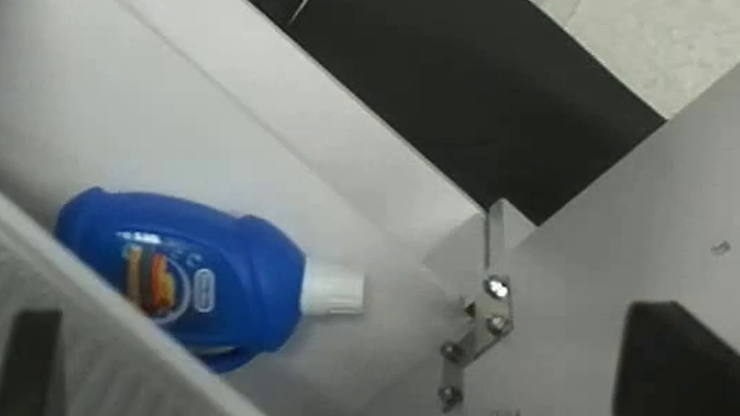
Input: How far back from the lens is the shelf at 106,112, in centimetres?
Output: 42.6 centimetres.
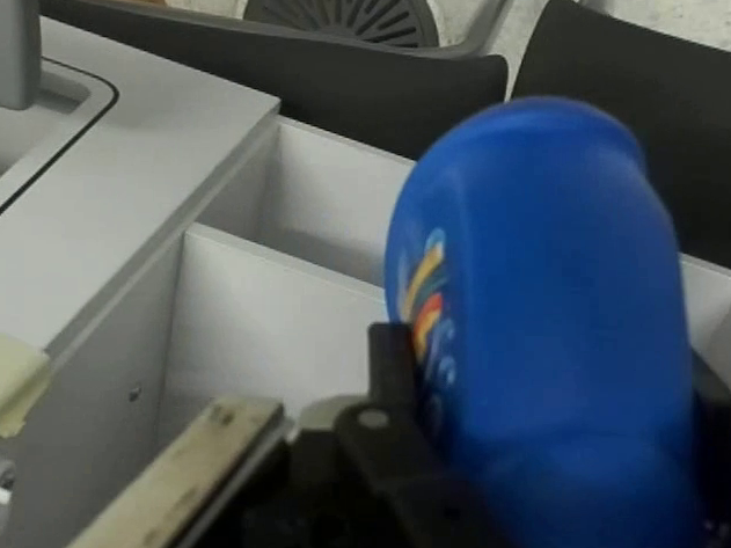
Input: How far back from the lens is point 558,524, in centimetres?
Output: 12.1 centimetres.
